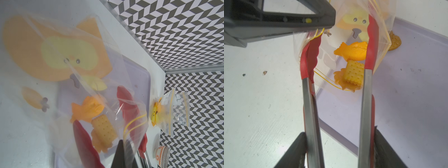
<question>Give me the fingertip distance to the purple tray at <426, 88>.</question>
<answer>23.2 cm.</answer>
